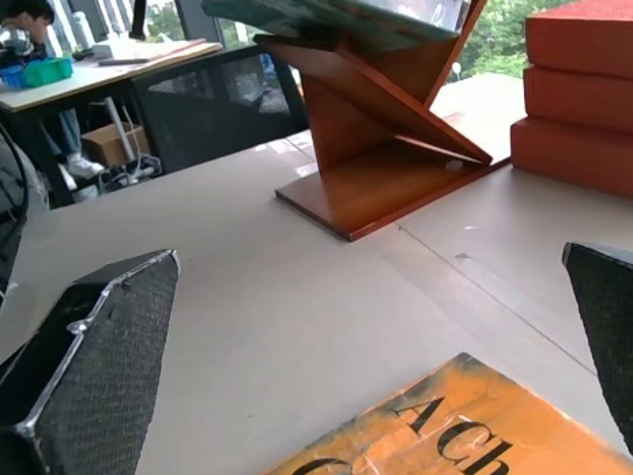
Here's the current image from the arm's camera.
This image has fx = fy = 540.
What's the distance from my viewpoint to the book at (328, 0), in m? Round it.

Its depth is about 0.38 m.

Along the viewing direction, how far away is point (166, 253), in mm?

The camera is 98 mm from point (166, 253).

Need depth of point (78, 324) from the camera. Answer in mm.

Approximately 70 mm.

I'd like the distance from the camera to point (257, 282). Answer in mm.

It's about 478 mm away.

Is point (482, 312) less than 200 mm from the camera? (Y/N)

N

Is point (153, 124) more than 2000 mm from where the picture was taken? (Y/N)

N

